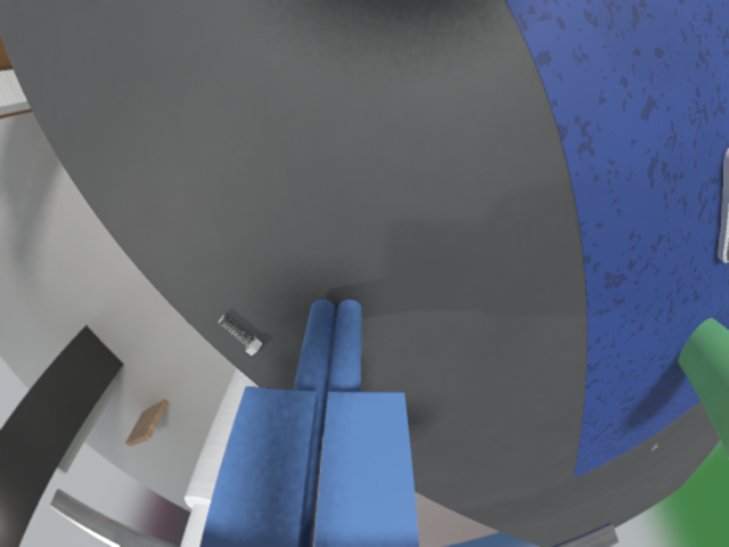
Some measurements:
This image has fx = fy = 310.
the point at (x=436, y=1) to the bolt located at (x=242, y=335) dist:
14.7 cm
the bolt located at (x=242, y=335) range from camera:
12.7 cm
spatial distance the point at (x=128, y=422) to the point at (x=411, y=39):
268.1 cm
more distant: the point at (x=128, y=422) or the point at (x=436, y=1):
the point at (x=128, y=422)
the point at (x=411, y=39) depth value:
7.7 cm
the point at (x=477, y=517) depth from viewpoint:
27.0 cm
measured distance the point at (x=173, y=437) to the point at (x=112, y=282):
127.4 cm
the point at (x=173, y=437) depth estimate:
168.7 cm
